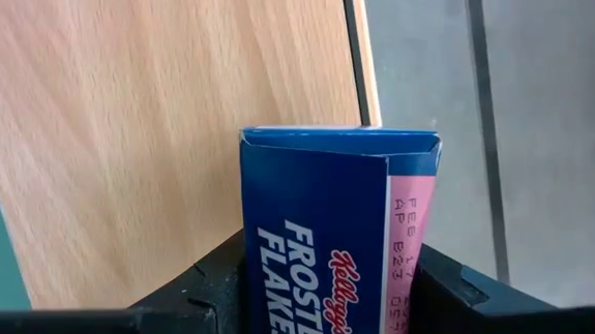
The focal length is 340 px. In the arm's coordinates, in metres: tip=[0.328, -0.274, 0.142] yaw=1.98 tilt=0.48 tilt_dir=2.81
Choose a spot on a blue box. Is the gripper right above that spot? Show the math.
Blue box: pixel (330, 249)
Where the gripper would land: (259, 216)
Error right in the image ≈ -0.015 m, ignoring height (the point only appears right of the landing spot because of the viewpoint)
Error up in the image ≈ 0.005 m, ignoring height (the point only appears below the landing spot because of the viewpoint)
Image right, in the arm's axes = (cos(yaw), sin(yaw)) = (cos(1.98), sin(1.98)) = (-0.398, 0.917)
Image up, in the arm's axes = (-sin(yaw), cos(yaw)) = (-0.917, -0.398)
Move = error right × image right + error up × image up = -0.015 × (-0.398, 0.917) + 0.005 × (-0.917, -0.398) = (0.001, -0.016) m
Goal = tip + move = (0.328, -0.274) + (0.001, -0.016) = (0.329, -0.290) m
Length of the move = √(0.001² + (-0.016)²) = 0.016 m
Lined up (within 0.02 m)? 0.016 < 0.02, so yes
